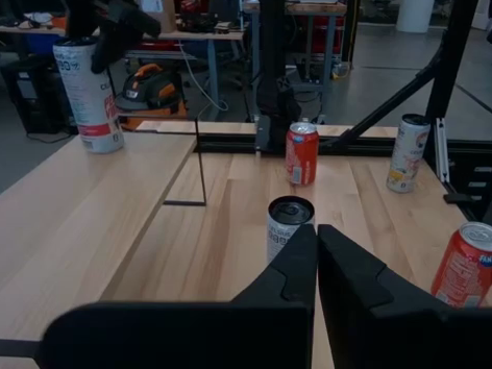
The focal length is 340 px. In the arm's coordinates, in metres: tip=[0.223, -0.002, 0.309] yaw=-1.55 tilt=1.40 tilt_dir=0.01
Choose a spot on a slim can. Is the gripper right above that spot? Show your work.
Slim can: at (473, 257)
Going straight down, the gripper lands: below the picture
Offset right in the picture ~ 0.214 m
Offset up in the picture ~ 0.224 m
Picture right, in the arm's axes = (cos(yaw), sin(yaw)) = (cos(-1.55), sin(-1.55)) = (0.021, -1.000)
Picture up, in the arm's axes = (-sin(yaw), cos(yaw)) = (1.000, 0.021)
Move = offset right * picture right + offset up * picture up = 0.214 * (0.021, -1.000) + 0.224 * (1.000, 0.021) = (0.228, -0.209) m
Goal = tip + move = (0.223, -0.002) + (0.228, -0.209) = (0.451, -0.211) m
Distance to move = sqrt(0.228**2 + (-0.209)**2) = 0.309 m
Lined up (within 0.02 m)? 0.309 >= 0.02, so no
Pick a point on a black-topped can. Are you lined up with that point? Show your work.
Black-topped can: at (291, 214)
Going straight down, the gripper lands: below the picture
Offset right in the picture ~ -0.007 m
Offset up in the picture ~ 0.237 m
Picture right, in the arm's axes = (cos(yaw), sin(yaw)) = (cos(-1.55), sin(-1.55)) = (0.021, -1.000)
Picture up, in the arm's axes = (-sin(yaw), cos(yaw)) = (1.000, 0.021)
Move = offset right * picture right + offset up * picture up = -0.007 * (0.021, -1.000) + 0.237 * (1.000, 0.021) = (0.237, 0.012) m
Goal = tip + move = (0.223, -0.002) + (0.237, 0.012) = (0.460, 0.010) m
Distance to move = sqrt(0.237**2 + 0.012**2) = 0.237 m
Lined up (within 0.02 m)? 0.237 >= 0.02, so no
